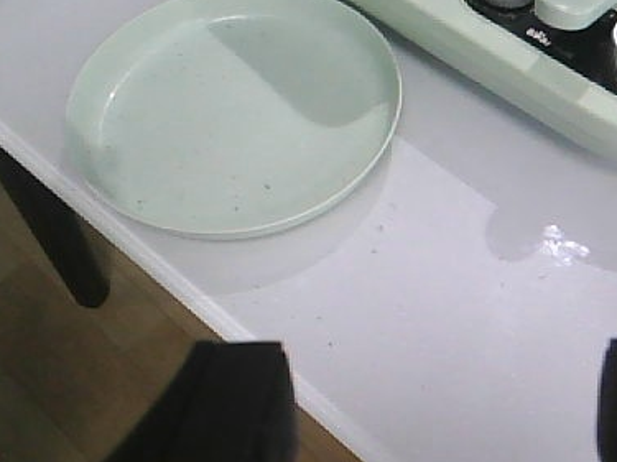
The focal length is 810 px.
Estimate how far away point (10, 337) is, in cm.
130.4
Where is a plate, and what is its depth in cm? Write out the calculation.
Pixel: (237, 109)
Endpoints: (66, 110), (398, 110)
Apparent size = 398 − 66 = 332 px
Actual size ≈ 18.4 cm
Distance = focal length × actual size / apparent size = 810 × 18.4 / 332 = 44.9 cm
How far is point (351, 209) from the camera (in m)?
0.436
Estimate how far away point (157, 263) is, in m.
0.417
